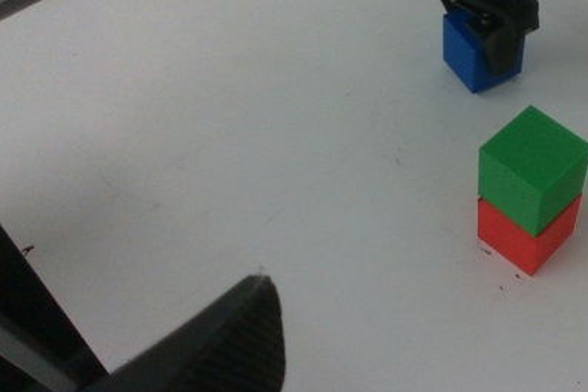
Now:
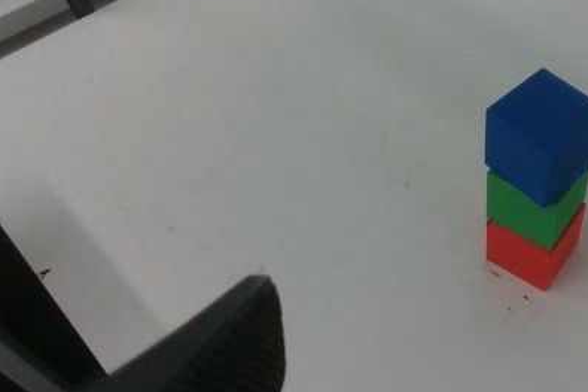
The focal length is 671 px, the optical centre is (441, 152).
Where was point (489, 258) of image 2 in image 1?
[480, 237]
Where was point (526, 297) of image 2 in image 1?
[517, 275]
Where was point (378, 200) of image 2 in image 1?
[369, 177]
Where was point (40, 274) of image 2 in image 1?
[24, 251]
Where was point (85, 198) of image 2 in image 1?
[70, 174]
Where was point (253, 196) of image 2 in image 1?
[242, 172]
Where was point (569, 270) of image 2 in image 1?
[561, 249]
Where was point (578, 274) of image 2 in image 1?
[570, 254]
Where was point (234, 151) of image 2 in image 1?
[222, 126]
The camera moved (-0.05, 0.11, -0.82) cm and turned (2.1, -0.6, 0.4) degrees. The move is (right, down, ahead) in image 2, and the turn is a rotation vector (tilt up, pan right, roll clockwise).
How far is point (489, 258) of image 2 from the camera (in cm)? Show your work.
Match in image 1: (480, 237)
Lens distortion: small
With the camera's turn undone = (480, 237) rotated by (-2.1, 0.6, -0.4) degrees = (488, 262)
Shift in y = 262 - 258 = 4 px, too small to triangulate
Depth by eye ≈ 49.2 cm
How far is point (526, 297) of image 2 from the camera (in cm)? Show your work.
Match in image 1: (517, 275)
Lens distortion: small
With the camera's turn undone = (517, 275) rotated by (-2.1, 0.6, -0.4) degrees = (526, 300)
Shift in y = 300 - 297 = 3 px, too small to triangulate
Depth by eye ≈ 47.5 cm
